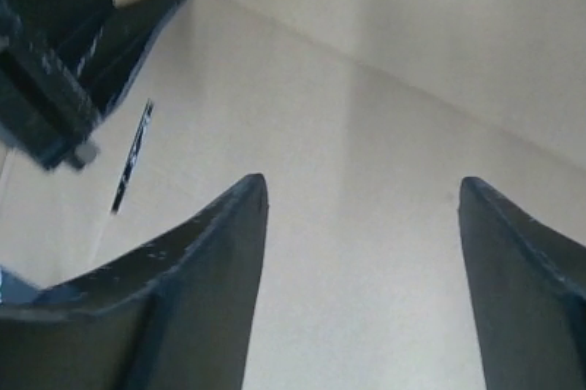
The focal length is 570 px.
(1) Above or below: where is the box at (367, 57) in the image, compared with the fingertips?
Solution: above
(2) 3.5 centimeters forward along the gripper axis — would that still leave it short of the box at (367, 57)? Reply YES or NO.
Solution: YES
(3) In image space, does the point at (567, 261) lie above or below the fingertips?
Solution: below
